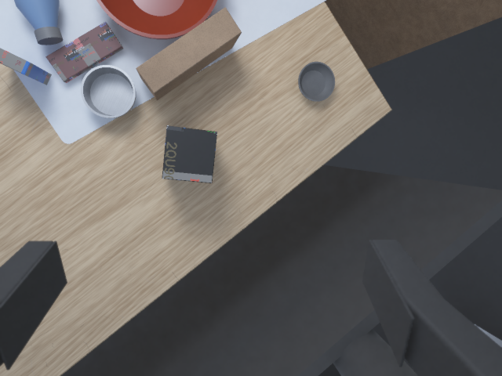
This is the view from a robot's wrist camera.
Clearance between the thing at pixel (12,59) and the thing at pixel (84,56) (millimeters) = 9
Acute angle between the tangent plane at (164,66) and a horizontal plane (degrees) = 0
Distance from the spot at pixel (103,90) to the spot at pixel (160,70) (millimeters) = 111
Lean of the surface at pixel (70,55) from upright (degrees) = 90
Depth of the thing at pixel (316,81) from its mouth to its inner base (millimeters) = 14
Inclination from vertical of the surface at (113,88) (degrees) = 90
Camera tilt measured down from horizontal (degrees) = 77
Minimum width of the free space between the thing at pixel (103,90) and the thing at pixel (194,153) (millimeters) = 54
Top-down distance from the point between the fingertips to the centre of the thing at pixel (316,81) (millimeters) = 239
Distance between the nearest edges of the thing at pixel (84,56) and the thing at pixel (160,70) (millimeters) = 46
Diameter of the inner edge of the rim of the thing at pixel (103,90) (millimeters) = 62
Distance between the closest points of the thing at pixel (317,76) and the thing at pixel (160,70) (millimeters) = 105
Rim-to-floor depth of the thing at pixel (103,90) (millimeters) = 28
